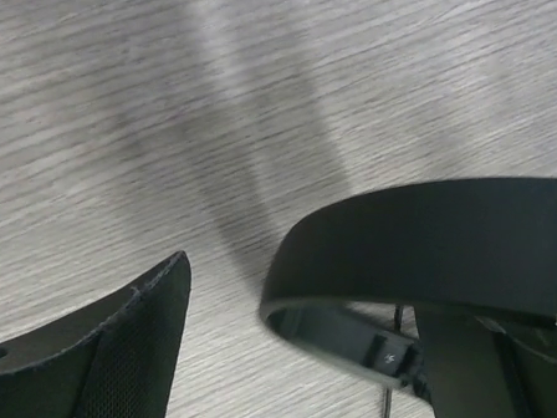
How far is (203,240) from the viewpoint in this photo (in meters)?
0.18

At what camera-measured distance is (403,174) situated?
19.5 centimetres

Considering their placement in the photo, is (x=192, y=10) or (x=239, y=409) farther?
(x=239, y=409)

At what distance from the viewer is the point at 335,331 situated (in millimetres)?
201

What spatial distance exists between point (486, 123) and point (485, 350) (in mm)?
132

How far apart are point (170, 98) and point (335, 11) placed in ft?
0.21

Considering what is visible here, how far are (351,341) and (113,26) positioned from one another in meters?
0.15

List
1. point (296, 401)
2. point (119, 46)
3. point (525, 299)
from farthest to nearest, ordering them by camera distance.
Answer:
point (296, 401) > point (119, 46) > point (525, 299)

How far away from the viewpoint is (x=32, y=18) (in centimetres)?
14.7

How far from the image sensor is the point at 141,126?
6.47 inches

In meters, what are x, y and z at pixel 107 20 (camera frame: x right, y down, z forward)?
(-0.052, -0.057, 0.151)

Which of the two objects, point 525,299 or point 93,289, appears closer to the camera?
point 525,299

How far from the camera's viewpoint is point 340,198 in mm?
192

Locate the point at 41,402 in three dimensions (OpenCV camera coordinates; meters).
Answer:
(-0.032, 0.026, 0.069)

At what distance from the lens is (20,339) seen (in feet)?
0.30

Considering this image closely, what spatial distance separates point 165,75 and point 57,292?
84 mm

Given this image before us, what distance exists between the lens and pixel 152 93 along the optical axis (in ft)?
0.53

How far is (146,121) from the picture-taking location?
0.538 feet

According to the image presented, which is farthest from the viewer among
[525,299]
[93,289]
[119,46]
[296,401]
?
[296,401]

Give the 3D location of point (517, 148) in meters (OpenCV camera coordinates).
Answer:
(0.105, -0.026, 0.205)

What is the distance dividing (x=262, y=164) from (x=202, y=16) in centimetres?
5.4

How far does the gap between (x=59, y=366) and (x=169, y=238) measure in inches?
4.15

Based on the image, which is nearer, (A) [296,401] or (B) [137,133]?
(B) [137,133]
